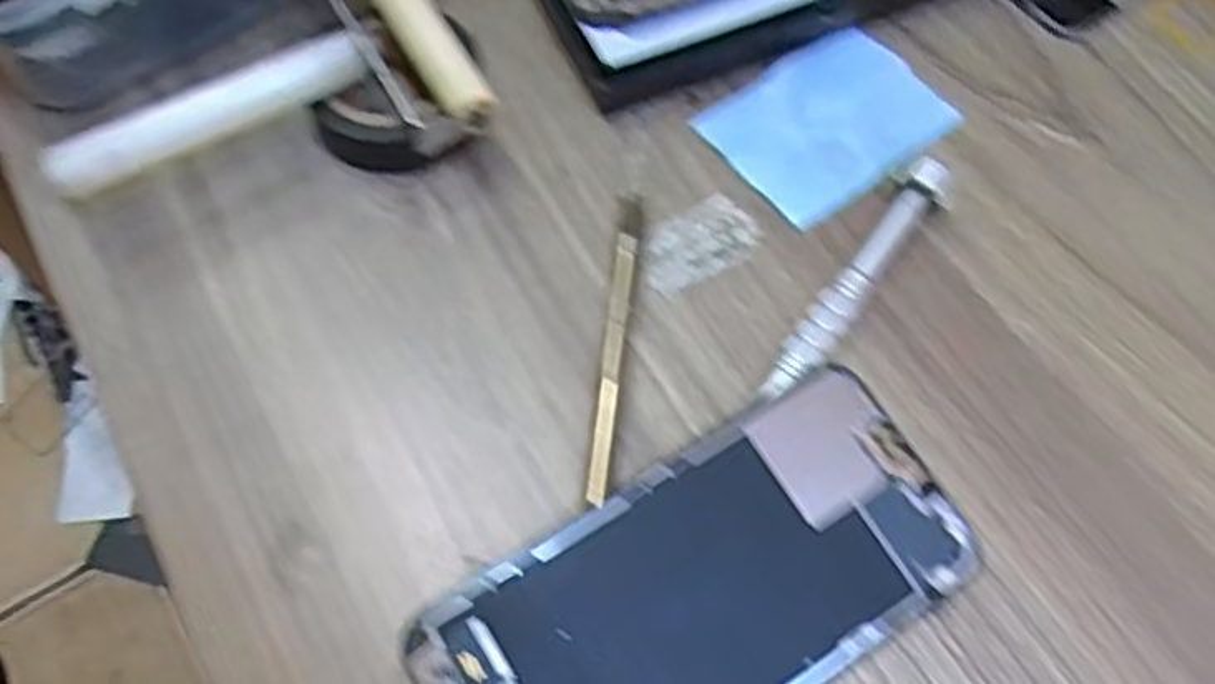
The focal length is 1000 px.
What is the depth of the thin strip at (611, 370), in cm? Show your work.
Edge pixels: (634, 195), (594, 507)
Physical span across the view: about 9.1 cm
Apparent span = sqrt((634 - 594)^2 + (507 - 195)^2) = 315 px
Distance from the camera = focal length * physical span / apparent span = 1000 * 9.1 / 315 = 28.9 cm
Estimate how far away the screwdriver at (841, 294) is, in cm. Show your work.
Edge pixels: (940, 163), (756, 402)
Physical span across the view: about 8.9 cm
Apparent span = sqrt((940 - 756)^2 + (402 - 163)^2) = 302 px
Distance from the camera = focal length * physical span / apparent span = 1000 * 8.9 / 302 = 29.5 cm
